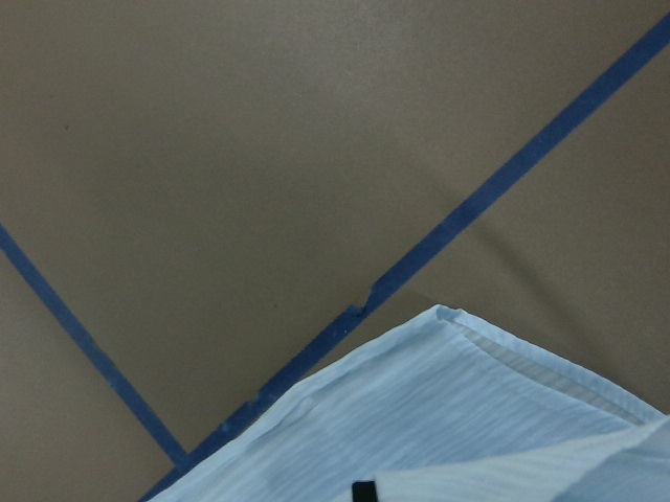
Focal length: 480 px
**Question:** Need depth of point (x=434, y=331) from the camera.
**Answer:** 22.5 centimeters

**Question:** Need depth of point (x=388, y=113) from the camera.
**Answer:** 23.0 centimeters

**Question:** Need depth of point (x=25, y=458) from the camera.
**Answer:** 26.9 centimeters

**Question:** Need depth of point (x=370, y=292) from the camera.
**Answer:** 23.3 centimeters

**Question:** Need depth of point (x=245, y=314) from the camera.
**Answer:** 24.5 centimeters

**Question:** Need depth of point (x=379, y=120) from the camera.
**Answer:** 23.1 centimeters

